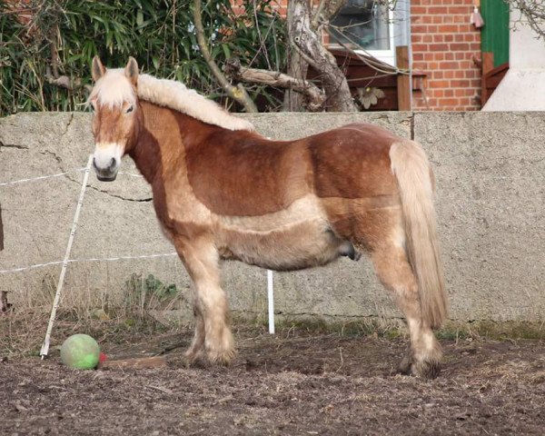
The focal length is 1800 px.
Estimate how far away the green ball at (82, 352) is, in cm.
1225.8
